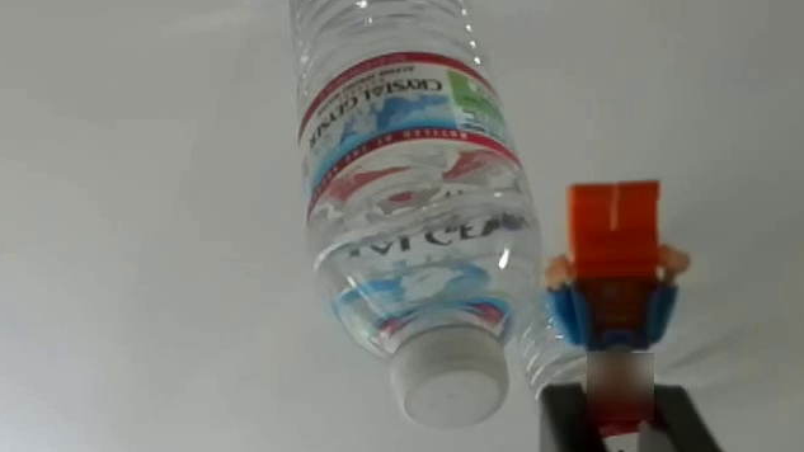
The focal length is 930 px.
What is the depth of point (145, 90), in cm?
37.1
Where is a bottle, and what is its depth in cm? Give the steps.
Location: (417, 155)
Edges: (307, 198), (508, 132)
Apparent span = √((508 - 307)² + (198 - 132)²) = 212 px
Real span ≈ 5.8 cm
Distance = focal length × real span / apparent span = 930 × 5.8 / 212 = 25.4 cm
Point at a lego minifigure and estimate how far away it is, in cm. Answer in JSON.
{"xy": [614, 258], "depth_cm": 16.3}
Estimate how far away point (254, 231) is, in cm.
43.5
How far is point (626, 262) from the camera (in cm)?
16.2
